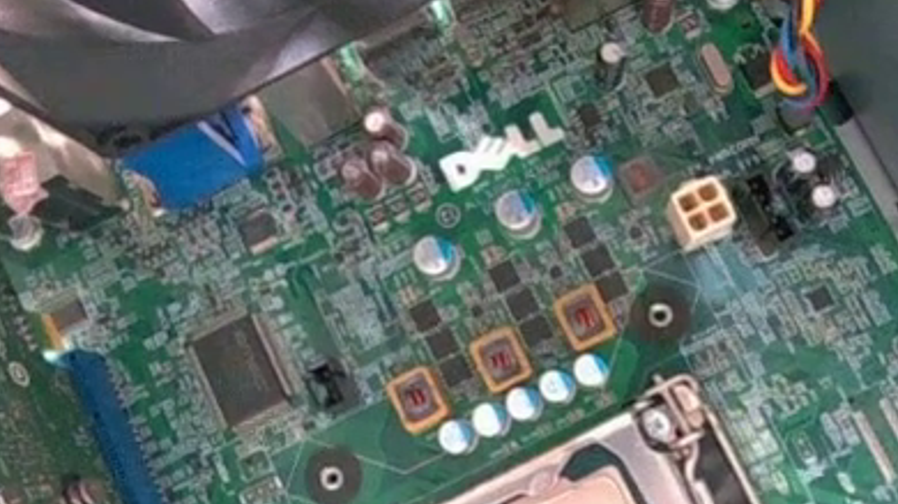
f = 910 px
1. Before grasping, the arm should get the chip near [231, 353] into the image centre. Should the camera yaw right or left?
left
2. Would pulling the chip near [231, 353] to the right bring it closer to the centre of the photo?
yes
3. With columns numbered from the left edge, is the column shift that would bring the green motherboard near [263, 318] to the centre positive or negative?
positive
